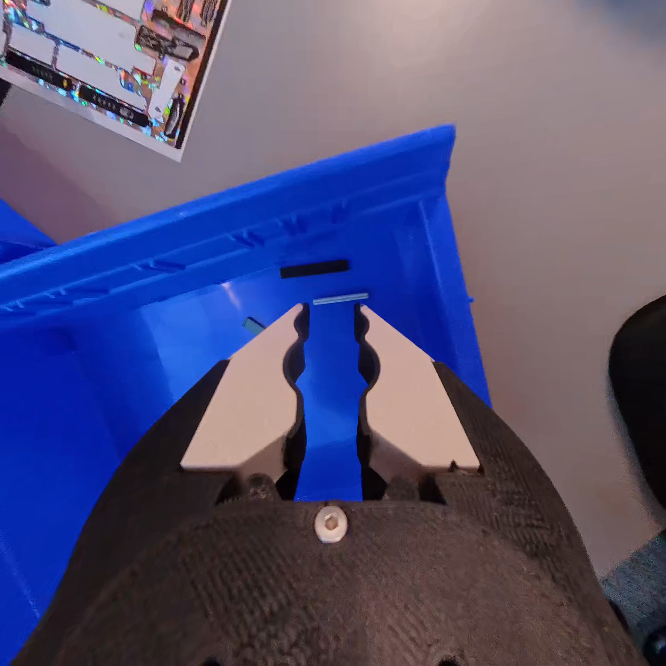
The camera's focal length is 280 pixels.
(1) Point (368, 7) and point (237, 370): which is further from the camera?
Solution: point (368, 7)
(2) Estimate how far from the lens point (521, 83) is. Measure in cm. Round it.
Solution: about 18 cm
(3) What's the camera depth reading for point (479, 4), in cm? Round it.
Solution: about 17 cm
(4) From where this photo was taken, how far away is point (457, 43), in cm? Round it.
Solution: about 18 cm
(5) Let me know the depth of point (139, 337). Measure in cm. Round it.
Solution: about 21 cm
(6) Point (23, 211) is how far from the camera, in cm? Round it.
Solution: about 20 cm
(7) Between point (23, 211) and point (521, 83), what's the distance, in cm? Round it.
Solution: about 35 cm
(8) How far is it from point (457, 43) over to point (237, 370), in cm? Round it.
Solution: about 24 cm
